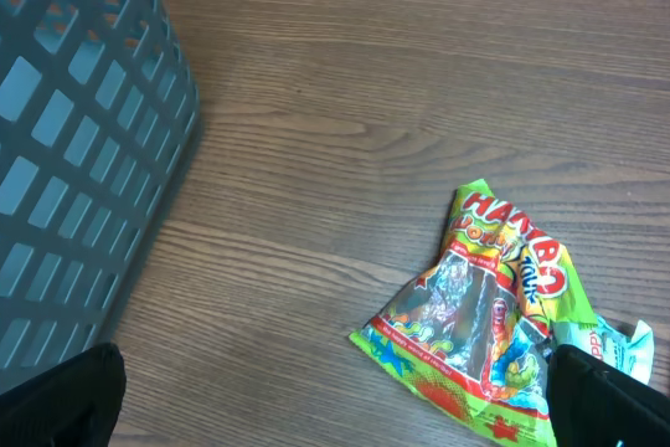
(1) From the tips of the fingers, how far forward along the approach axis is the grey basket at column 65, row 98? Roughly is fine.
Solution: about 0.13 metres
(2) sideways + vertical offset from gripper axis to the grey basket at column 65, row 98
Roughly is fine.
Solution: 0.13 metres left, 0.04 metres up
(3) Which way is the candy bag at column 457, row 337, left or right of the gripper jaws?
Solution: right
(4) how far away is the candy bag at column 457, row 337 from the camera in this shot
Roughly is fine.
Solution: about 0.27 metres
